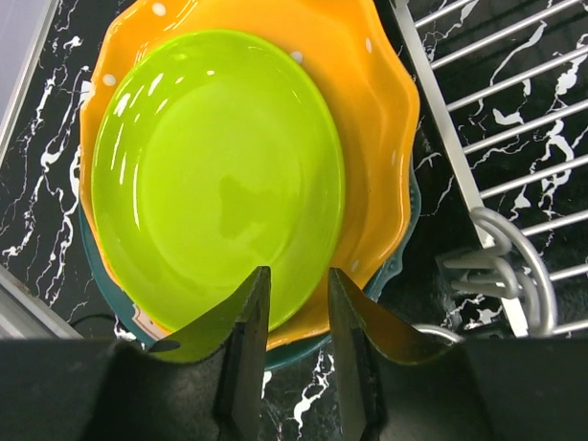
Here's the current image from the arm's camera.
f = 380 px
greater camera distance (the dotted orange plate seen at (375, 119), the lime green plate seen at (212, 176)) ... The lime green plate.
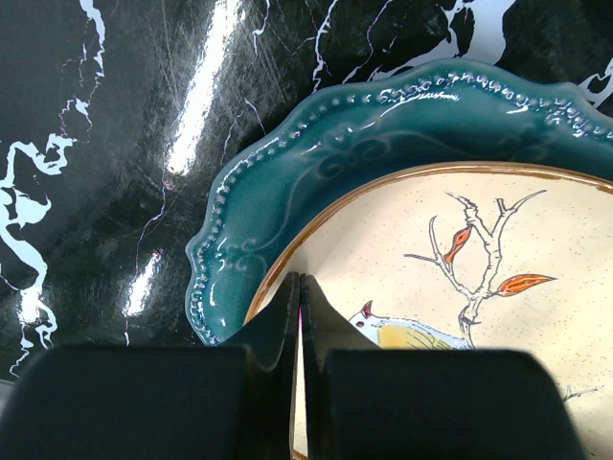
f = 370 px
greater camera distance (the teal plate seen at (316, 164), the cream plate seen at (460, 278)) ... The cream plate.
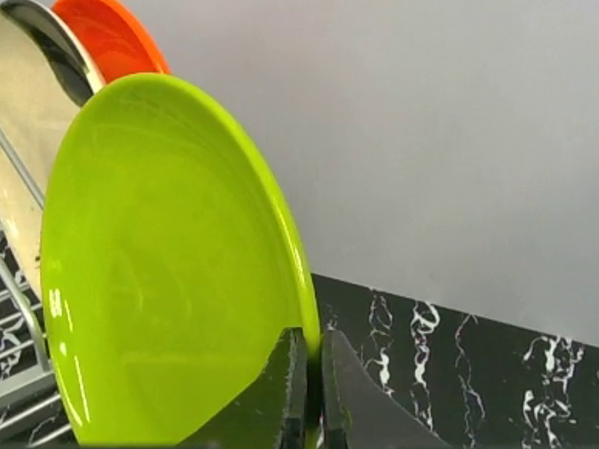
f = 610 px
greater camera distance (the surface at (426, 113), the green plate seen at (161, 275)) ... The surface at (426, 113).
